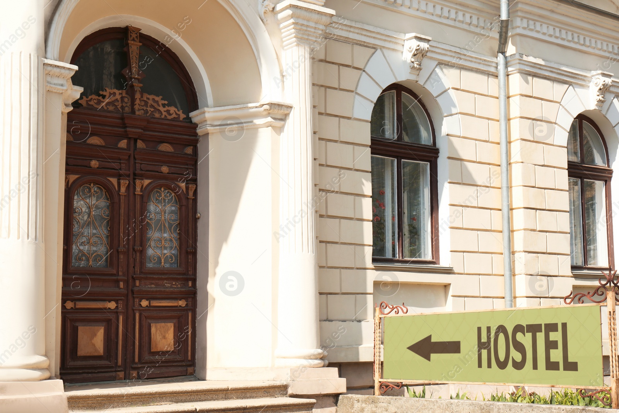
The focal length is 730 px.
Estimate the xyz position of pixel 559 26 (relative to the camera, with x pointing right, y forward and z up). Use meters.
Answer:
(4.34, 12.72, 3.11)

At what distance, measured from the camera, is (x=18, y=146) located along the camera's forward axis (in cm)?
705

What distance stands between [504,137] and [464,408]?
223 inches

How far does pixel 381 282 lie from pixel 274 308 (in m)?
2.01

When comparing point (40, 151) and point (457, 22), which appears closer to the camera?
point (40, 151)

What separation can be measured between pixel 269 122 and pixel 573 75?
247 inches

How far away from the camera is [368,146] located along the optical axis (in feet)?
34.6

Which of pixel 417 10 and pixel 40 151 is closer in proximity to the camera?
pixel 40 151

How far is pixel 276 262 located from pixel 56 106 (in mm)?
3194

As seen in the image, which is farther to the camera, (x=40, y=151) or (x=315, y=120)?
(x=315, y=120)

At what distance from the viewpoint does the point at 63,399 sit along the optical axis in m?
6.82

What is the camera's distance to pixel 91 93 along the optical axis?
9.16 metres

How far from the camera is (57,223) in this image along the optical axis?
7668mm

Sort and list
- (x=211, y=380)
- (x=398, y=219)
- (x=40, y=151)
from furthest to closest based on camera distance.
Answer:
(x=398, y=219)
(x=211, y=380)
(x=40, y=151)

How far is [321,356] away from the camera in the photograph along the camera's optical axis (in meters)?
8.95

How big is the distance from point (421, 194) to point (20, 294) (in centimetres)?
649

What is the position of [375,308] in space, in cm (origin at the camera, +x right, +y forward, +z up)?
(83, 930, -129)

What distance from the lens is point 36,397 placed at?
6648mm

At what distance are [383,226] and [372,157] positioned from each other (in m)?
1.04

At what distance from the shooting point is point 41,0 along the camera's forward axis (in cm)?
745

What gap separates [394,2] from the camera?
1103cm

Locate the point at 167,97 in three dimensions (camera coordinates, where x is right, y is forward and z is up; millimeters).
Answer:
(-1904, 9852, 1460)

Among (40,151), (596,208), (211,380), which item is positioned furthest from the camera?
(596,208)
